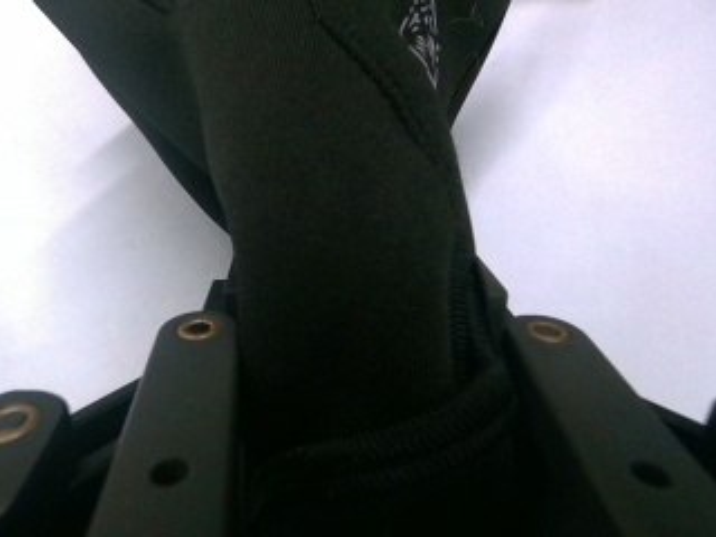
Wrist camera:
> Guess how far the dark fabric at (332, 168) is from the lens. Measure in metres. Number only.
0.073
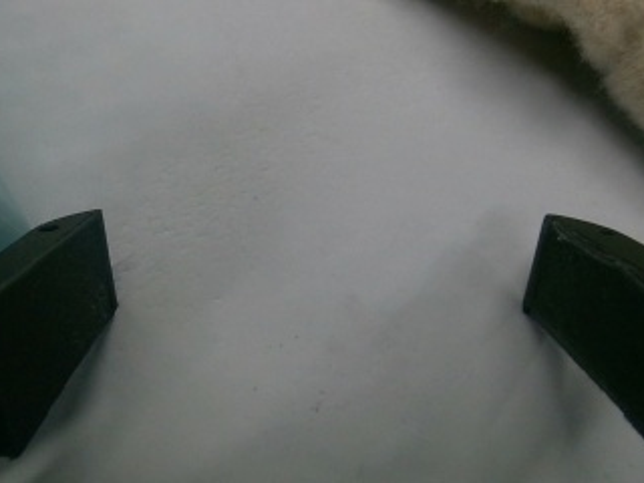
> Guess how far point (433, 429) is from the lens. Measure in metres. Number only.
0.089
